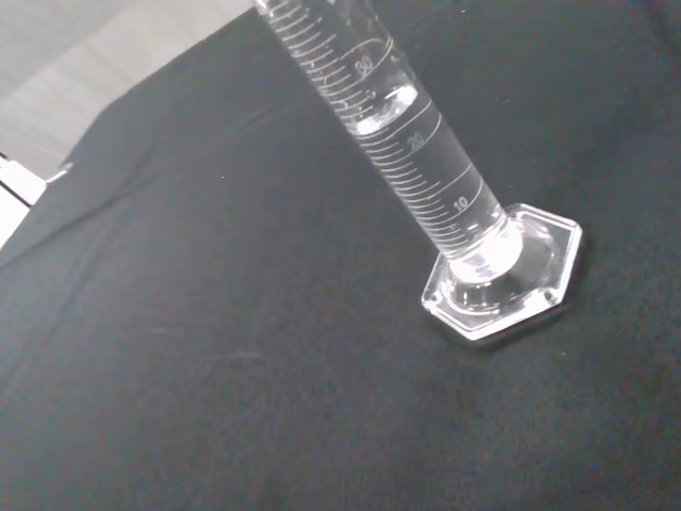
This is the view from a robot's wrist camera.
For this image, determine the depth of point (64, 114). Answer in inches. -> Approximately 77.9in.
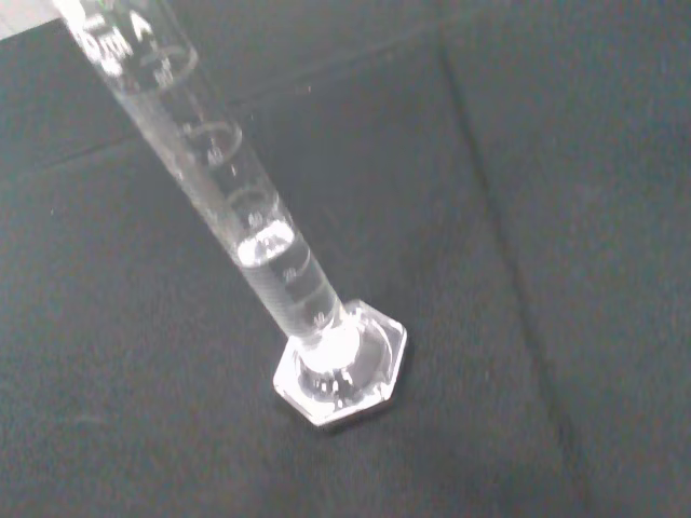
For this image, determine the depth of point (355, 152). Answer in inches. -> Approximately 15.9in.
